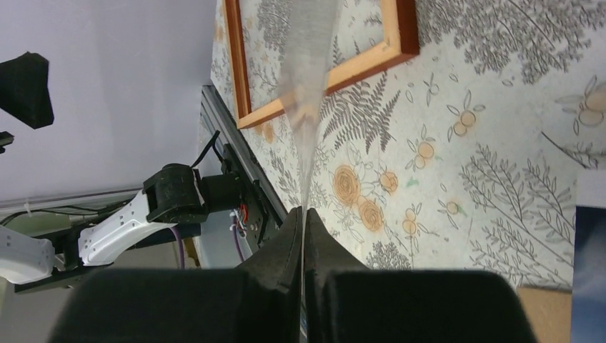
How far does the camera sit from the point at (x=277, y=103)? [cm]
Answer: 37.3
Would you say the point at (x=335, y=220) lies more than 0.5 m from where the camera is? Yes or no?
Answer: No.
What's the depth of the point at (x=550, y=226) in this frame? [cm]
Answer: 15.7
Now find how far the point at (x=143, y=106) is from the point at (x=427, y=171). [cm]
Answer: 66.0
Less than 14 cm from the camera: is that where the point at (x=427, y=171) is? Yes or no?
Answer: No.
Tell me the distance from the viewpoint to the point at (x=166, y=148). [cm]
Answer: 77.4
